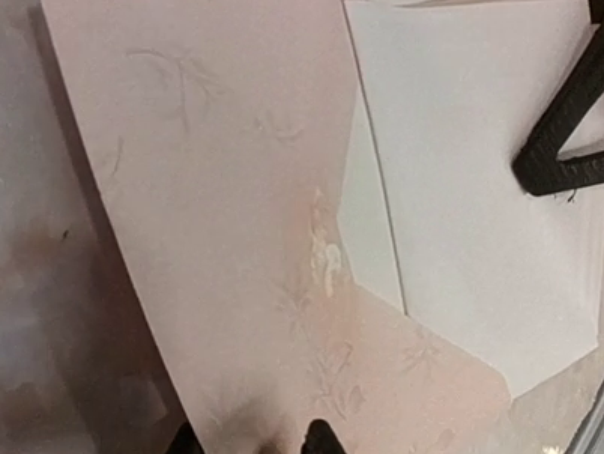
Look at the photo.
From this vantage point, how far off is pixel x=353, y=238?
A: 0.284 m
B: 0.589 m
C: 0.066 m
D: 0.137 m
D
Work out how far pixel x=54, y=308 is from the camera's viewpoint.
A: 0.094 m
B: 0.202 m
A
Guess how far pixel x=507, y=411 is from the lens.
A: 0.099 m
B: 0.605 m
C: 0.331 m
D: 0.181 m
D
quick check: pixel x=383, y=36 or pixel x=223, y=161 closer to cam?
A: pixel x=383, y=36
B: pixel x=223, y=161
B
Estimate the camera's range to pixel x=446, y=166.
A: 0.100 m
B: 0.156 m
B
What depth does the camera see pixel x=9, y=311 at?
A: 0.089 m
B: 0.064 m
A
